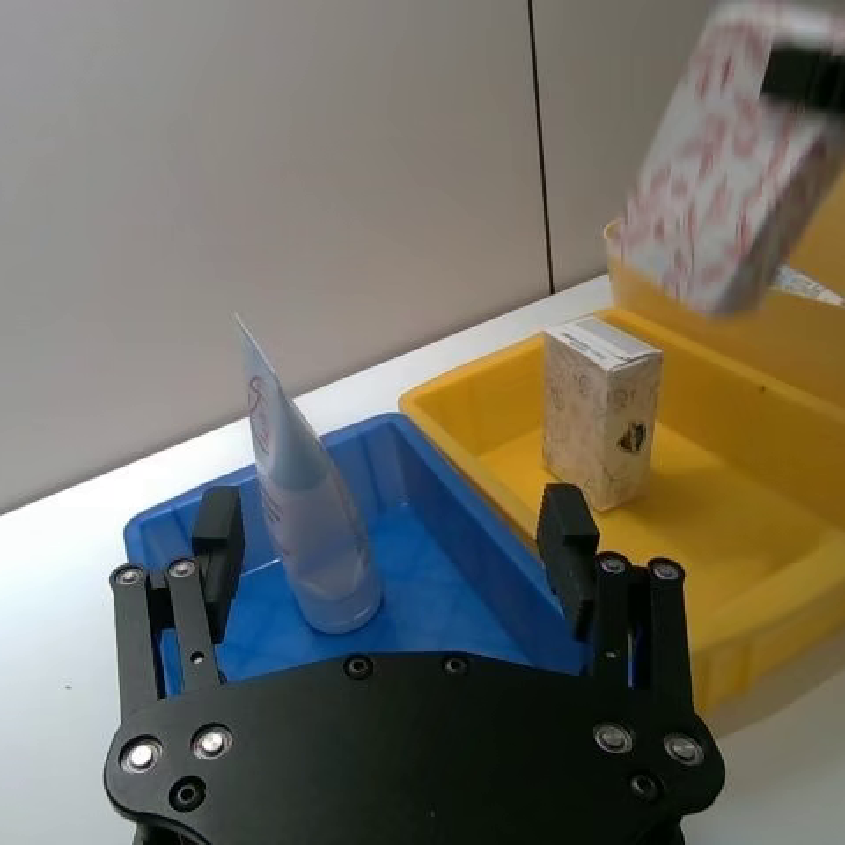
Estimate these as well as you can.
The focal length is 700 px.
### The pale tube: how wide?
3.8 cm

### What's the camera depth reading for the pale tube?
32.1 cm

